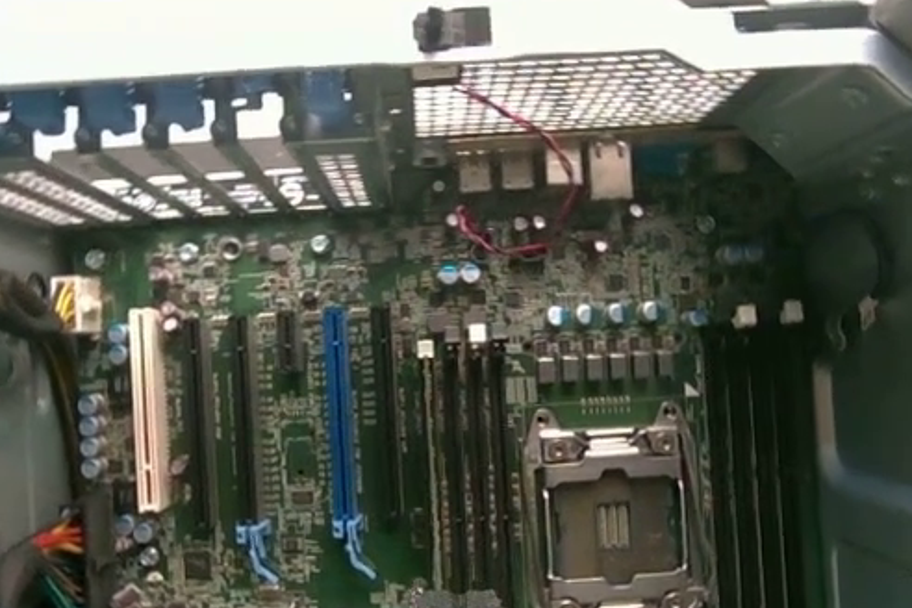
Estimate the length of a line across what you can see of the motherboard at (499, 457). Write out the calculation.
Physical size ≈ 31.0 cm
Endpoints: (110, 484), (809, 436)
Apparent size = √((809 - 110)² + (484 - 436)²) = 701 px
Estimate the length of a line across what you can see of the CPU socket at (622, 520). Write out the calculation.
Physical size ≈ 6.4 cm
Endpoints: (543, 528), (690, 515)
Apparent size = √((690 - 543)² + (528 - 515)²) = 148 px
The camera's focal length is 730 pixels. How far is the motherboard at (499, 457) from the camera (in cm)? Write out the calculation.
Distance from the camera = focal length × physical size / apparent size = 730 × 31.0 / 701 = 32.3 cm
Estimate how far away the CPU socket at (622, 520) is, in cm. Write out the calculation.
Distance from the camera = focal length × physical size / apparent size = 730 × 6.4 / 148 = 31.6 cm
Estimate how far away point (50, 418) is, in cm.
31.4
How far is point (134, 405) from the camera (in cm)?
30.9
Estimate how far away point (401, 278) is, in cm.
32.5
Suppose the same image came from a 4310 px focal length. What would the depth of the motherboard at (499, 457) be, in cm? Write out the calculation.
Distance from the camera = focal length × physical size / apparent size = 4310 × 31.0 / 701 = 190.6 cm
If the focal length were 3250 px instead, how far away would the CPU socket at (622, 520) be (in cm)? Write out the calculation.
Distance from the camera = focal length × physical size / apparent size = 3250 × 6.4 / 148 = 140.5 cm
